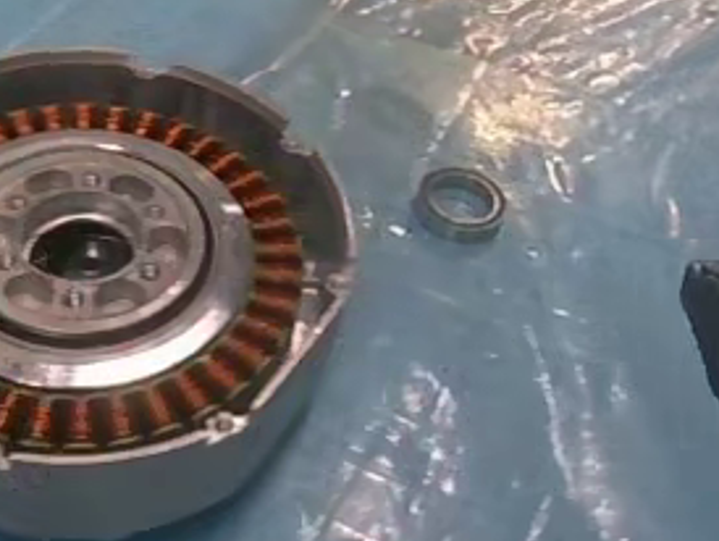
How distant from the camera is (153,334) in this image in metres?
0.17

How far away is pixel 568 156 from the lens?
0.28 meters

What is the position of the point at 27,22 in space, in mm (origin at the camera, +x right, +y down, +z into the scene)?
(-93, -70, 278)

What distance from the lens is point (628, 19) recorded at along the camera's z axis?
1.054 feet

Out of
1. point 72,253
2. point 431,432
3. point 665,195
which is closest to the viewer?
point 72,253

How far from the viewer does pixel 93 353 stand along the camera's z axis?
0.17 m

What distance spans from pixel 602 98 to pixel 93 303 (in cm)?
17.3

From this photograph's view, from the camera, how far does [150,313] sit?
172 millimetres

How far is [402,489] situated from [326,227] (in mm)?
52

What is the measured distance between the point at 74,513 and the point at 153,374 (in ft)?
0.08

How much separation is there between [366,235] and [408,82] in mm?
60

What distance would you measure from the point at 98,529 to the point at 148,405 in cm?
2.2

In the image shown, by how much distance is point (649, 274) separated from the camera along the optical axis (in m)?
0.25

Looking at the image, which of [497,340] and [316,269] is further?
[497,340]

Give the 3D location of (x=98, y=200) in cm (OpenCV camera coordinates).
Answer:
(-4.8, -1.3, 18.8)

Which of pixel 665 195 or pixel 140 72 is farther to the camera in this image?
pixel 665 195

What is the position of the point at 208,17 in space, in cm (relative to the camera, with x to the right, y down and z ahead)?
(-4.3, -7.3, 29.3)

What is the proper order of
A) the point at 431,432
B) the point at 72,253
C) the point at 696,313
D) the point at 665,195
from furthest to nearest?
the point at 665,195 > the point at 431,432 > the point at 72,253 > the point at 696,313

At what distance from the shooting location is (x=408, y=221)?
0.25 metres

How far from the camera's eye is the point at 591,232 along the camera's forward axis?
0.26 metres

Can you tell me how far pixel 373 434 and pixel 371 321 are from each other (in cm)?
2.9

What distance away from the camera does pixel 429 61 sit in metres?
0.29

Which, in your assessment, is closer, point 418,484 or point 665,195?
point 418,484
